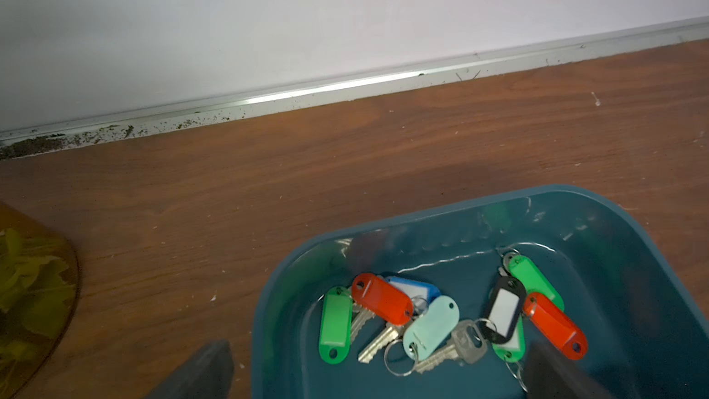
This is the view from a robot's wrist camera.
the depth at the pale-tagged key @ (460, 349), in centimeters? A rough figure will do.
About 22 cm.
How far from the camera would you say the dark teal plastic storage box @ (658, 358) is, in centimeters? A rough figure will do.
About 19 cm.
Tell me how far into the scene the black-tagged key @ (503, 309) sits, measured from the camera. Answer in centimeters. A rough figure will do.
Around 22 cm.
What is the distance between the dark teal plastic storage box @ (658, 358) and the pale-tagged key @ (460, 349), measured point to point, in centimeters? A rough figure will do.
Somewhere around 12 cm.
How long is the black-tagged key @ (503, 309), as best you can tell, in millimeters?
close to 47 mm
